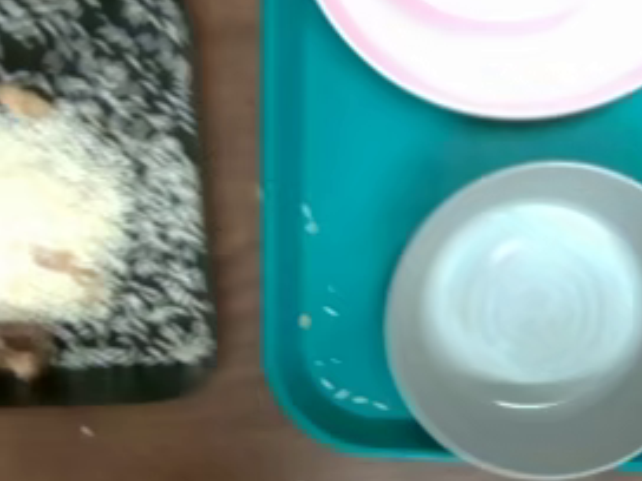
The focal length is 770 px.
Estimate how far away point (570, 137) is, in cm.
31.6
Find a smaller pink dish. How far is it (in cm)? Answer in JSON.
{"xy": [532, 48], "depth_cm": 30.5}
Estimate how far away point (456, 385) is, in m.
0.33
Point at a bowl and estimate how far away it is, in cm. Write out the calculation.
Pixel: (553, 305)
Edges: (551, 163), (551, 479)
Apparent span = 479 - 163 = 316 px
True span ~ 12.4 cm
Depth = focal length * true span / apparent span = 770 * 12.4 / 316 = 30.2 cm
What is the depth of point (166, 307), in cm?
34.9
